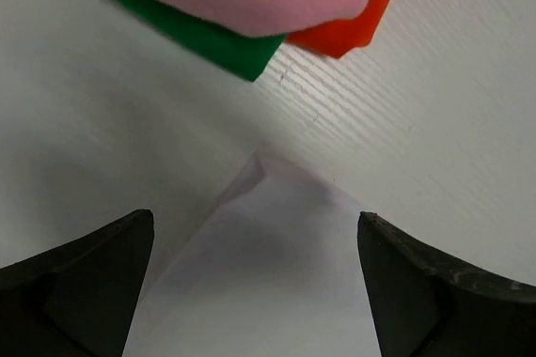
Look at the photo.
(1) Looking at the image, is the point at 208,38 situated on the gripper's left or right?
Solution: Left for the point at 208,38.
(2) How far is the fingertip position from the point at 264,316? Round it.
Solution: I estimate 3 in.
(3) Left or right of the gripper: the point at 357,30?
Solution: Confirmed: right.
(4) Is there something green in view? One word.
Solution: Yes
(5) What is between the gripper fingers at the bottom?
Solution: It is a pale, whitish piece of material that looks like cloth, with a folded corner.
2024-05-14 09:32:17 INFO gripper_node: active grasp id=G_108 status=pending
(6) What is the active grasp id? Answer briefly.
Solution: G_108
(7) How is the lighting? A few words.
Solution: Dim, with soft shadows.
